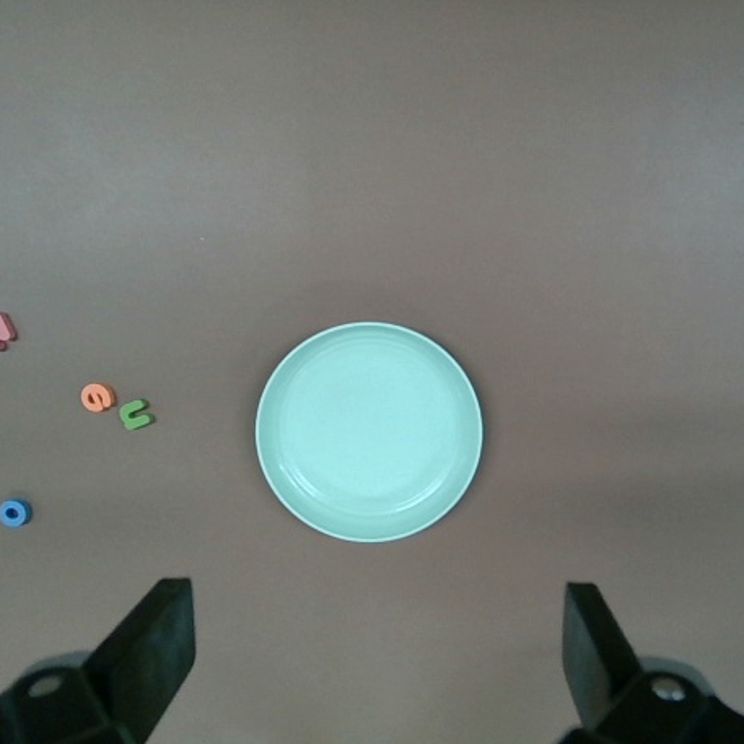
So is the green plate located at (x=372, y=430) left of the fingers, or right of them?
left
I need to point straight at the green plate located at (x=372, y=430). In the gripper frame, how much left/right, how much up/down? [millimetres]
left: 34mm / down: 45mm
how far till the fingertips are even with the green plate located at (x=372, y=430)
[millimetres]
406mm
